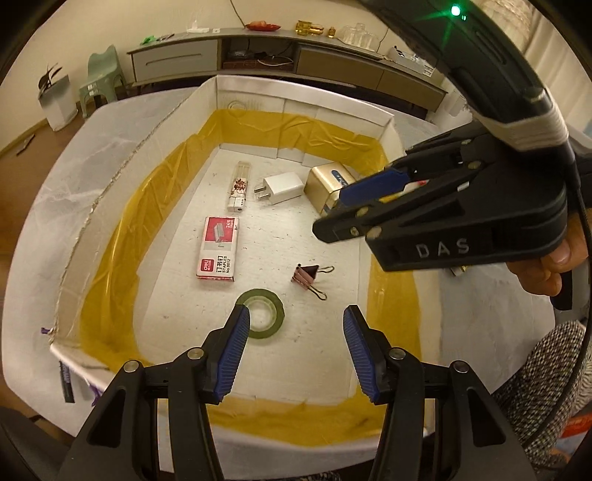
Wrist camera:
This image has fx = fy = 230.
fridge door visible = no
more distant of the long low TV cabinet located at (259, 59) / the spot at pixel (221, 281) = the long low TV cabinet located at (259, 59)
